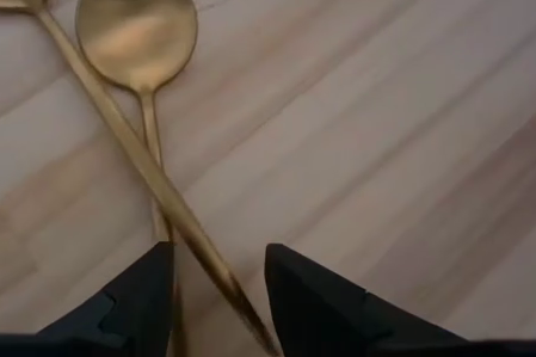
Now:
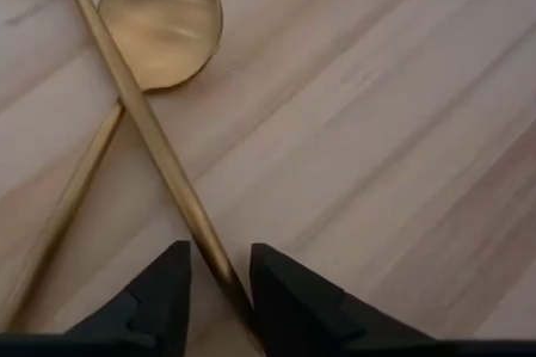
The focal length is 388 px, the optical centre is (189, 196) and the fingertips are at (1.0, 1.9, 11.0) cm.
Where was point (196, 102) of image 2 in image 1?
[209, 97]
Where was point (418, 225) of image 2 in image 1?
[411, 215]
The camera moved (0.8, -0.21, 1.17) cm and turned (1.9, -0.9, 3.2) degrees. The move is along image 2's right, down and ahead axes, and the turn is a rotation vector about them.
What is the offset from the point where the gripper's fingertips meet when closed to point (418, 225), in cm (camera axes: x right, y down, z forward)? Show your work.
Same point in image 1: (411, 215)
Lens distortion: small
Corrected for the turn = (411, 215) rotated by (-1.9, 0.9, -3.2) degrees = (421, 215)
Disparity in y = 215 - 225 = -10 px
Pixels from centre = 215 - 196 = 19 px
Depth = (focal length * move down - pixels from centre * move ahead) / disparity = (388 * (-0.21) - 19 * 1.17) / (-10) = (-81.48 - 22.23) / (-10) = -103.71 / (-10) = 10.4 cm
Right of the camera = (x - centre x) * depth / focal length = (418 - 189) * 10.4 / 388 = 6.1 cm
Down from the camera = (y - centre y) * depth / focal length = (225 - 196) * 10.4 / 388 = 0.8 cm
From the fingertips = (right, down, depth) - fingertips = (6.1, 0.8, 10.4) - (1.0, 1.9, 11.0) = (5.1, -1.1, -0.6) cm
Would closing now pinch that exact spot? no
